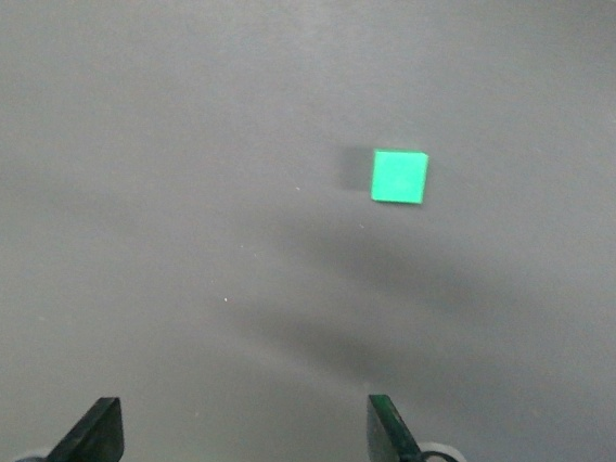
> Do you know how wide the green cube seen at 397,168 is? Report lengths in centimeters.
About 3.7 cm.
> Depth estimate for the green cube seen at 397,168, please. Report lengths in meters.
About 0.306 m.
